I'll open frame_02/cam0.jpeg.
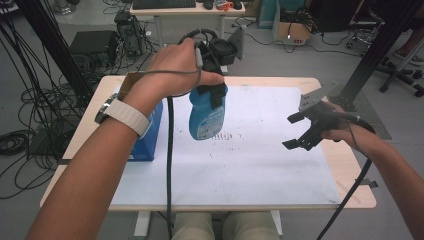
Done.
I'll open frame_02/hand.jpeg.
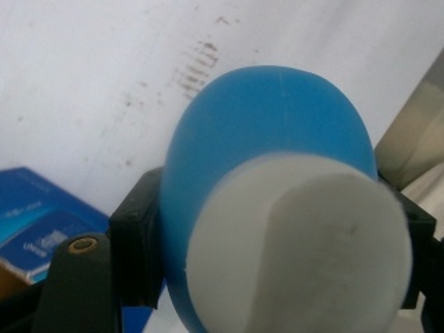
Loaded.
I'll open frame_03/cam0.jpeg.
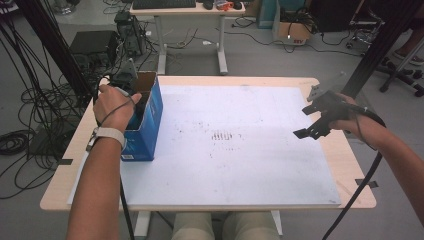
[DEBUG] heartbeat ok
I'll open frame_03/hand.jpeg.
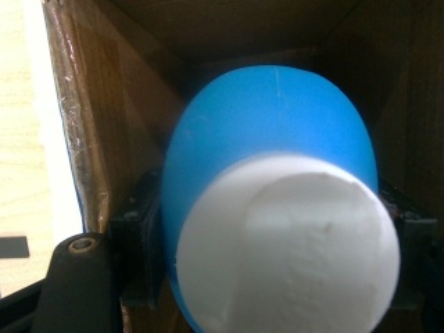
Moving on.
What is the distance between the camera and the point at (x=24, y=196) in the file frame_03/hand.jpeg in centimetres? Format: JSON {"estimate_cm": 27.2}
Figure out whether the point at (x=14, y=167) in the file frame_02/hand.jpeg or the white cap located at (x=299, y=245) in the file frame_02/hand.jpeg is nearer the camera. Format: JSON {"estimate": "white cap located at (x=299, y=245) in the file frame_02/hand.jpeg"}
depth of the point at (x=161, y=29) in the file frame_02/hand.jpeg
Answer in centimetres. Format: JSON {"estimate_cm": 37.3}
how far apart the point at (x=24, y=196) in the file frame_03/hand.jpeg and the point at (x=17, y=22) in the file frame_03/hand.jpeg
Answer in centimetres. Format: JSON {"estimate_cm": 14.6}
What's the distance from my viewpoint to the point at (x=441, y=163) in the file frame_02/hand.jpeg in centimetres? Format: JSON {"estimate_cm": 46.4}
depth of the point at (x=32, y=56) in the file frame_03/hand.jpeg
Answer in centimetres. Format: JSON {"estimate_cm": 24.6}
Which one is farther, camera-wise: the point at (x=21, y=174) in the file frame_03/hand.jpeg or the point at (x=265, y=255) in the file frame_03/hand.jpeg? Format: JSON {"estimate": "point at (x=21, y=174) in the file frame_03/hand.jpeg"}
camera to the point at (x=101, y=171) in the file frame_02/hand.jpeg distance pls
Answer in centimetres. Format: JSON {"estimate_cm": 40.8}
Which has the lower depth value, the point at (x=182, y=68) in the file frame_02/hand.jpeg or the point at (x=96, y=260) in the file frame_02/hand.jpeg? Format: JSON {"estimate": "point at (x=96, y=260) in the file frame_02/hand.jpeg"}
